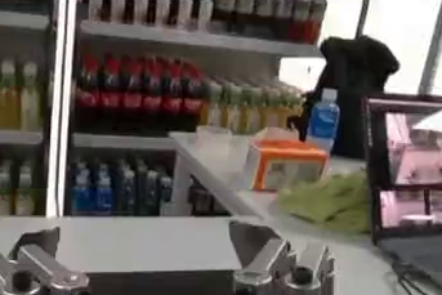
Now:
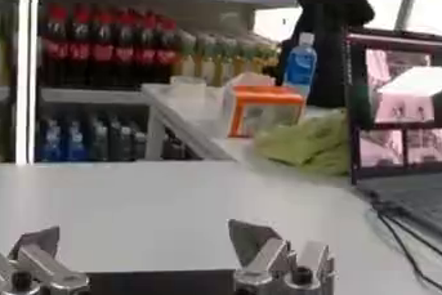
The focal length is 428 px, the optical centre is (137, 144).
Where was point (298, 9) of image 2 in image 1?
[322, 60]
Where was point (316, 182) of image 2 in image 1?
[337, 241]
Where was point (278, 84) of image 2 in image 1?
[302, 138]
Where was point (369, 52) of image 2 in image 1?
[389, 115]
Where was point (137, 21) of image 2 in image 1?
[165, 70]
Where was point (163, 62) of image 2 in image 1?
[190, 109]
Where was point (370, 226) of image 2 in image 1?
[390, 290]
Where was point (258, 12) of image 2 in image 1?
[283, 60]
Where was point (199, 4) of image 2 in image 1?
[225, 52]
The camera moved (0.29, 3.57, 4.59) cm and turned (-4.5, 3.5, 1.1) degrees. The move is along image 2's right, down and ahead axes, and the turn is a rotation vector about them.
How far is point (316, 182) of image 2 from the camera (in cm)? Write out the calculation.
In image 1: (337, 241)
Lens distortion: small
Corrected for the turn = (337, 241) rotated by (4.5, -3.5, -1.1) degrees = (305, 201)
Disparity in y = 201 - 182 = 19 px
Pixels from centre = 201 - 144 = 57 px
Depth = (focal length * move down - pixels from centre * move ahead) / disparity = (428 * 3.57 - 57 * 4.59) / 19 = (1527.96 - 261.63) / 19 = 1266.33 / 19 = 66.6 cm
